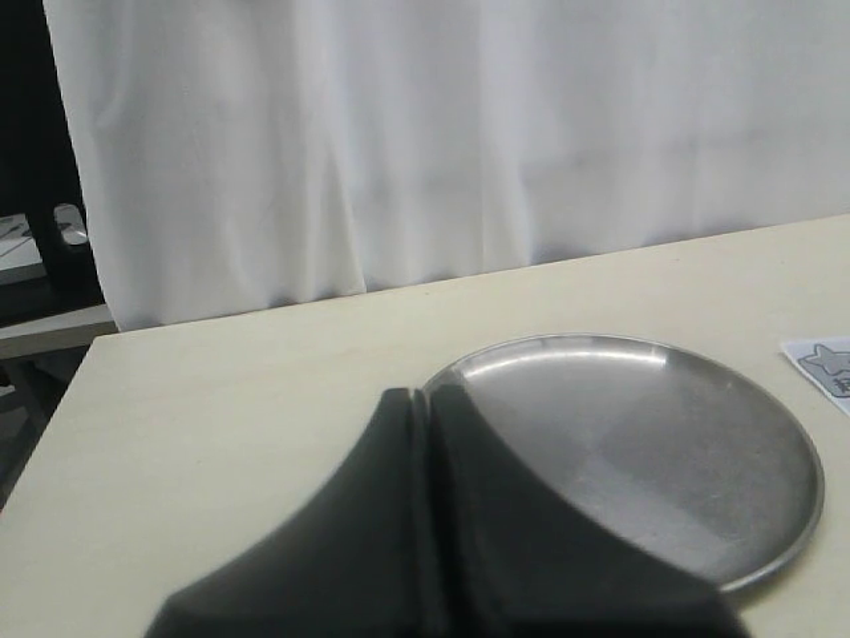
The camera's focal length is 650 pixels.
What lateral offset do the fingertips have to make up to be aligned with the plate at (664, 439) in centimeters? Number only. Use signs: + is right.
15.5
How far in front of the tool tip does the plate at (664, 439) sit along the gripper's pointing direction, ignoring sideways offset in centimeters? Number only.
26.4
